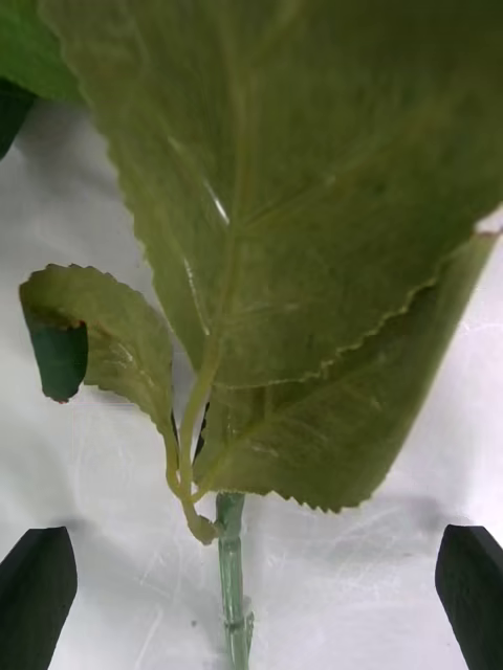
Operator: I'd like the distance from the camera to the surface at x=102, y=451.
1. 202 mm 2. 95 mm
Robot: 2
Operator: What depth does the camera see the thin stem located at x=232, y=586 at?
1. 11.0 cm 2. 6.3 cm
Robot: 1
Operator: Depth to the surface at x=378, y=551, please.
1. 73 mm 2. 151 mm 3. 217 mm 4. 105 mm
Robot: 4
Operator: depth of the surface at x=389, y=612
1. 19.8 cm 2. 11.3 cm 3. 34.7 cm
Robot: 2
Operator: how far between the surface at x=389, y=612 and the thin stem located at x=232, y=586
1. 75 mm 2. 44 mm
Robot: 2
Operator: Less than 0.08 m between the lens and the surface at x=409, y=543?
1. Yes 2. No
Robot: 2
